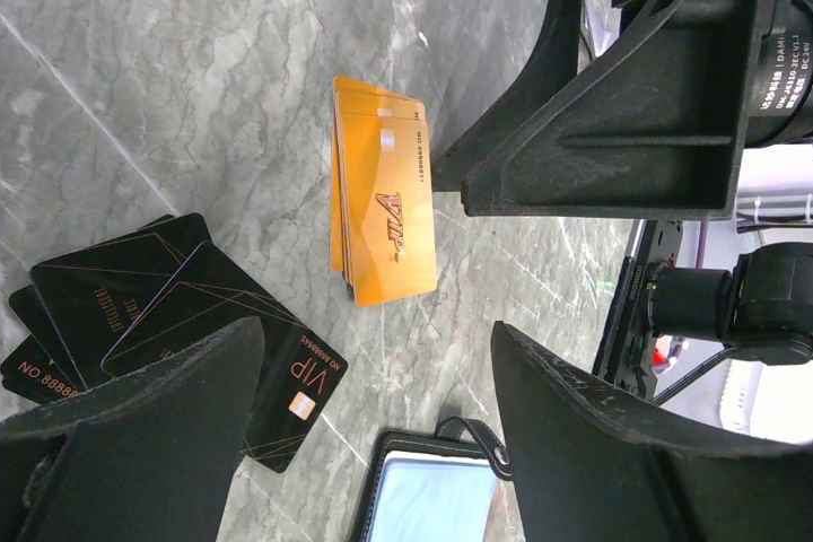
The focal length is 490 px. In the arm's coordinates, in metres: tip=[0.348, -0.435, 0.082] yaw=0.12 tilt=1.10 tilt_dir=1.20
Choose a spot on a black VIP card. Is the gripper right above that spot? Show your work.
Black VIP card: pixel (211, 294)
Going straight down, the gripper lands at: (277, 318)
Error right in the picture ≈ -0.027 m
Error up in the picture ≈ 0.009 m
Picture right, in the arm's axes = (cos(yaw), sin(yaw)) = (cos(0.12), sin(0.12)) = (0.993, 0.120)
Picture up, in the arm's axes = (-sin(yaw), cos(yaw)) = (-0.120, 0.993)
Move = error right × picture right + error up × picture up = -0.027 × (0.993, 0.120) + 0.009 × (-0.120, 0.993) = (-0.028, 0.006) m
Goal = tip + move = (0.348, -0.435) + (-0.028, 0.006) = (0.320, -0.429) m
Distance to move = √((-0.028)² + 0.006²) = 0.029 m
Lined up (within 0.02 m)? 0.029 ≥ 0.02, so no
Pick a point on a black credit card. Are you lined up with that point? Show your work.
Black credit card: pixel (28, 369)
Going straight down, the gripper lands at: (277, 318)
Error right in the picture ≈ -0.080 m
Error up in the picture ≈ -0.013 m
Picture right, in the arm's axes = (cos(yaw), sin(yaw)) = (cos(0.12), sin(0.12)) = (0.993, 0.120)
Picture up, in the arm's axes = (-sin(yaw), cos(yaw)) = (-0.120, 0.993)
Move = error right × picture right + error up × picture up = -0.080 × (0.993, 0.120) + (-0.013) × (-0.120, 0.993) = (-0.078, -0.023) m
Goal = tip + move = (0.348, -0.435) + (-0.078, -0.023) = (0.270, -0.458) m
Distance to move = √((-0.078)² + (-0.023)²) = 0.081 m
Lined up (within 0.02 m)? 0.081 ≥ 0.02, so no
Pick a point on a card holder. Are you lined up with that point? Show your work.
Card holder: pixel (444, 445)
Going straight down, the gripper lands at: (277, 318)
Error right in the picture ≈ 0.104 m
Error up in the picture ≈ -0.074 m
Picture right, in the arm's axes = (cos(yaw), sin(yaw)) = (cos(0.12), sin(0.12)) = (0.993, 0.120)
Picture up, in the arm's axes = (-sin(yaw), cos(yaw)) = (-0.120, 0.993)
Move = error right × picture right + error up × picture up = 0.104 × (0.993, 0.120) + (-0.074) × (-0.120, 0.993) = (0.112, -0.061) m
Goal = tip + move = (0.348, -0.435) + (0.112, -0.061) = (0.460, -0.496) m
Distance to move = √(0.112² + (-0.061)²) = 0.128 m
Lined up (within 0.02 m)? 0.128 ≥ 0.02, so no
